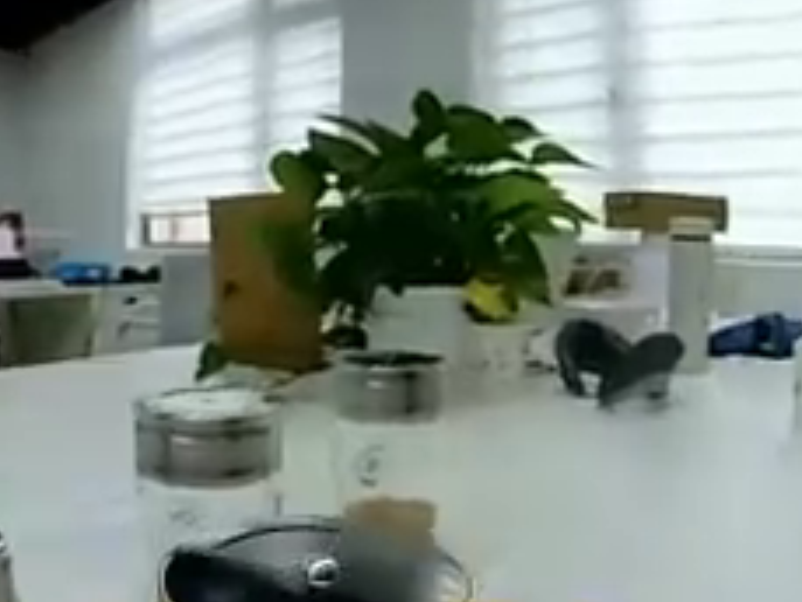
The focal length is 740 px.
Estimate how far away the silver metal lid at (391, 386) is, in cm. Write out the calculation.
Real size ≈ 5.1 cm
Edges: (334, 386), (443, 386)
Apparent size = 443 − 334 = 109 px
Depth = focal length × real size ÷ apparent size = 740 × 5.1 ÷ 109 = 34.6 cm
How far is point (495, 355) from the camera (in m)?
0.837
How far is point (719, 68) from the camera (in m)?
2.003
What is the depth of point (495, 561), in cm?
39.2
